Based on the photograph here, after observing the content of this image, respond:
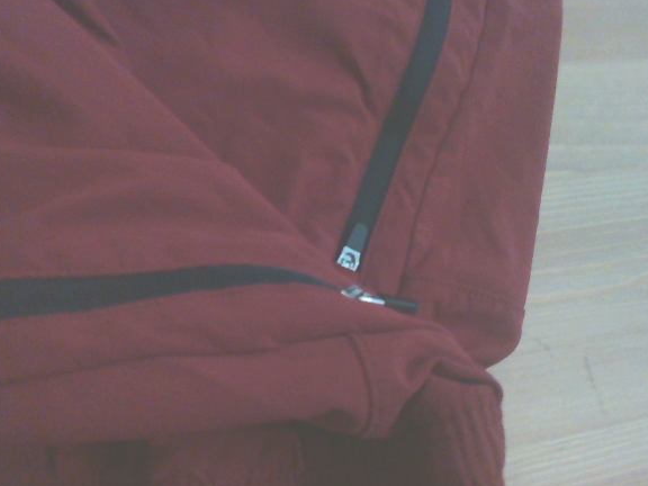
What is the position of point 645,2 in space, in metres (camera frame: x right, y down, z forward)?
(0.183, -0.137, 0.390)

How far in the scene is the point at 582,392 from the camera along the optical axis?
12.63 inches

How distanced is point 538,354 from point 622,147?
12.6 cm

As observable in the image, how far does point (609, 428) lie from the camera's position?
0.32m

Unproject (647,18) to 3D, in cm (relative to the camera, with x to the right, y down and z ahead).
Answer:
(18.3, -12.7, 38.9)

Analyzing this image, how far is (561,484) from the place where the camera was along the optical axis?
30.7 centimetres

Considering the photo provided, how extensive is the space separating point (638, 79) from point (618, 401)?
178 millimetres

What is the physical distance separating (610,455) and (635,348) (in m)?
0.05

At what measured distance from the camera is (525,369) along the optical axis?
1.042 feet

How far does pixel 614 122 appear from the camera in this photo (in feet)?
1.20

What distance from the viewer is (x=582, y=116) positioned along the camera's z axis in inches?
14.27

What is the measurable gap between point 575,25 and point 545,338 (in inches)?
6.88

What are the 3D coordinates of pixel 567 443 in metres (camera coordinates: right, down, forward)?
(0.111, 0.092, 0.313)

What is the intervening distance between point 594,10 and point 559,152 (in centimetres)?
8.9

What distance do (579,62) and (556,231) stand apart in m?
0.10

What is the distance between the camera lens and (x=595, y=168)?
35.7 cm

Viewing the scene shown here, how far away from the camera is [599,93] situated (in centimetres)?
36.9

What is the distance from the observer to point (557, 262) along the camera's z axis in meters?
0.34
